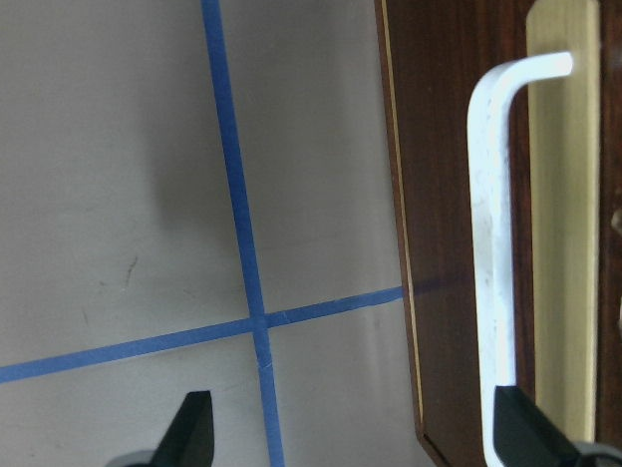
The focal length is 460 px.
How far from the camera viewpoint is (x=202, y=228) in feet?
0.892

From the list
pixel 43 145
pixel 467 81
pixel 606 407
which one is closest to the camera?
pixel 606 407

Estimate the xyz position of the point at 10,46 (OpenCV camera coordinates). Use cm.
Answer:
(-15.1, -9.4, 23.1)

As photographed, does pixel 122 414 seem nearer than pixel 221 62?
No

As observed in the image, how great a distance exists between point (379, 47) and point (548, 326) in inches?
7.27

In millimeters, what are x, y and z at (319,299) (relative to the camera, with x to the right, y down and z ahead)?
(5, 43, 299)

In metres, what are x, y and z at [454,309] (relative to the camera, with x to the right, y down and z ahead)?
(0.080, 0.043, 0.258)

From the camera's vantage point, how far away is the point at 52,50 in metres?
0.236

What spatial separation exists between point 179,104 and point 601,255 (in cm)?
21.3

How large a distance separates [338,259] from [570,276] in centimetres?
15.3

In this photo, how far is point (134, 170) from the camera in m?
0.257

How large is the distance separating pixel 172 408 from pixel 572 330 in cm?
23.0

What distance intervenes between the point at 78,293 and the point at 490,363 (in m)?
0.219

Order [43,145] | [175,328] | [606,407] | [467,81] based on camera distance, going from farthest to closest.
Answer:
[175,328] > [43,145] > [467,81] > [606,407]

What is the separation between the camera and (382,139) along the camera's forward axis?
0.948 feet

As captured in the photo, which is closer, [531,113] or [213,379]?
[531,113]

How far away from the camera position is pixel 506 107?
146 mm

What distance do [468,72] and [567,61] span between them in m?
0.063

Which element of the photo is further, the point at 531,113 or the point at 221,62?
the point at 221,62

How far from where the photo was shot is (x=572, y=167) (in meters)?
0.155

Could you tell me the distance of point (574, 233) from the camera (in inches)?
6.24

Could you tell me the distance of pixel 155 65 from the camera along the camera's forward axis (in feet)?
0.817

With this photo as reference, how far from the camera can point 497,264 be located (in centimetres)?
15.5
